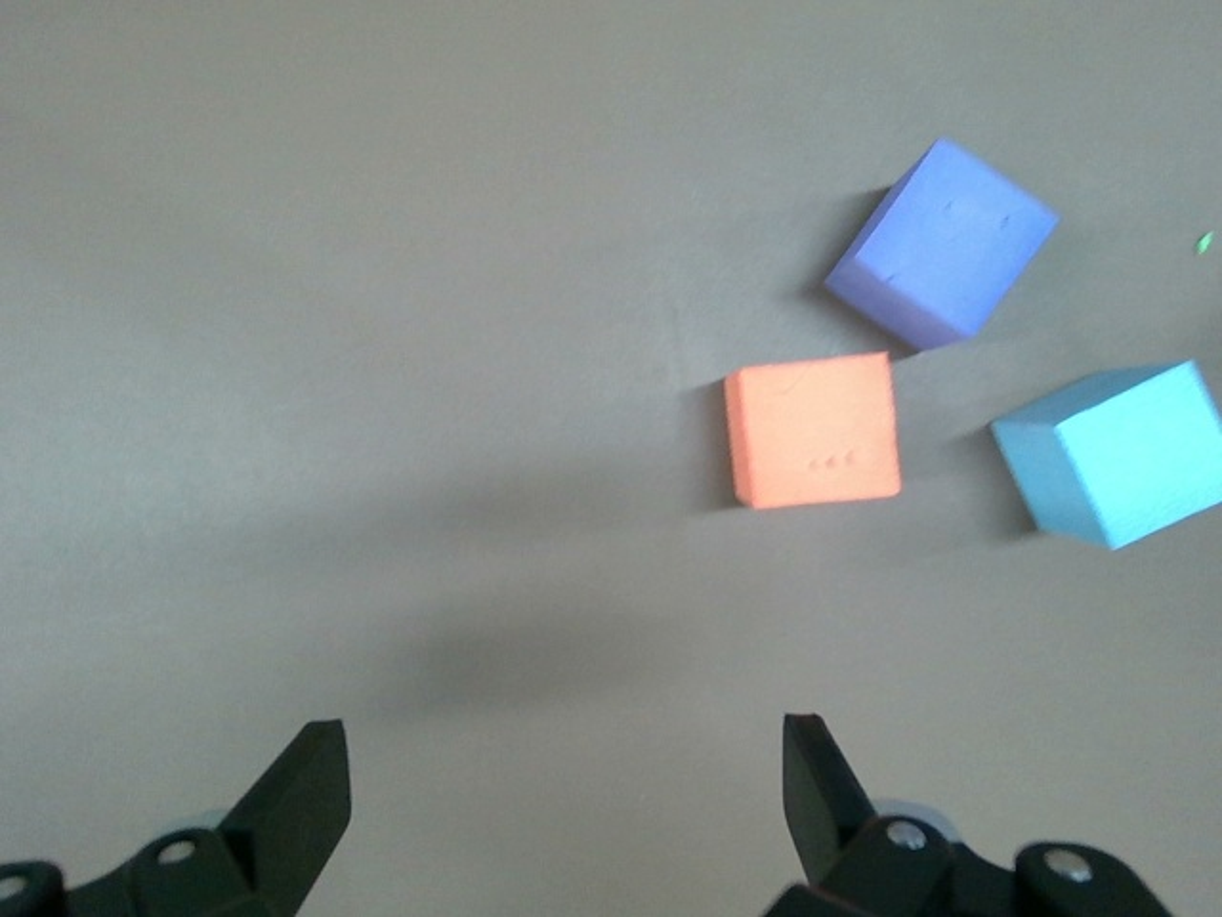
- How far from the orange block near x=812, y=425 is the blue cube near x=957, y=230? Answer in cm. Return JSON.
- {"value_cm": 9.8}
- need width of the blue cube near x=957, y=230
Answer in cm. Return JSON.
- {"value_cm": 6.2}
- In this picture, how far from the camera is the orange block? Answer in cm. Return JSON.
- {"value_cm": 30.4}
- How far from the camera would you say the blue cube near x=957, y=230 is? Answer in cm. Return JSON.
- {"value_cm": 29.9}
